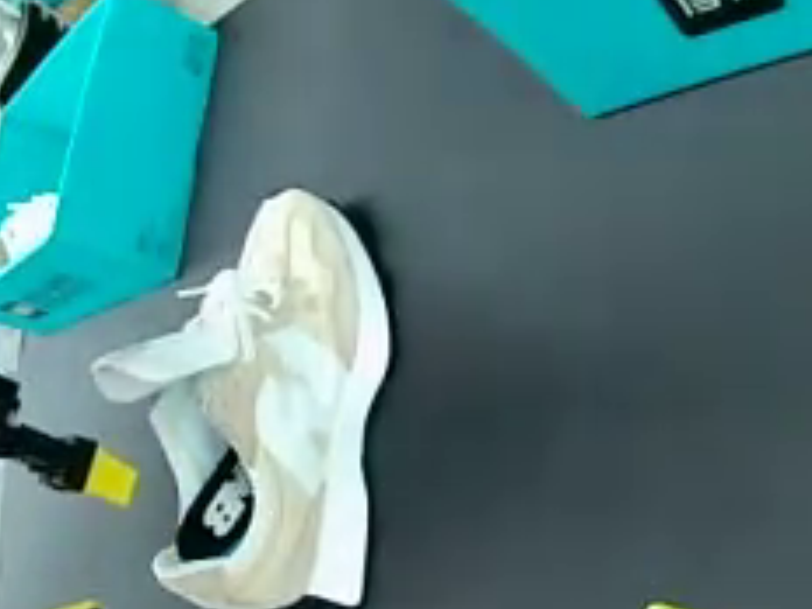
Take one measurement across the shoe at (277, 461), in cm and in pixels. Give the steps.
Actual size ≈ 21.3 cm
Edges: (220, 274), (320, 598)
Apparent size = √((320 − 220)² + (598 − 274)²) = 339 px
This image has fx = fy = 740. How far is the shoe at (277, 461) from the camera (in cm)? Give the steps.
Distance from the camera = focal length × actual size ÷ apparent size = 740 × 21.3 ÷ 339 = 46.5 cm
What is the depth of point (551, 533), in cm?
36.6
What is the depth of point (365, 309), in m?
0.466
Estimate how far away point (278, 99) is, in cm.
64.1
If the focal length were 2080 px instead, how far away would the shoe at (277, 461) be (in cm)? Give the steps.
Distance from the camera = focal length × actual size ÷ apparent size = 2080 × 21.3 ÷ 339 = 130.7 cm
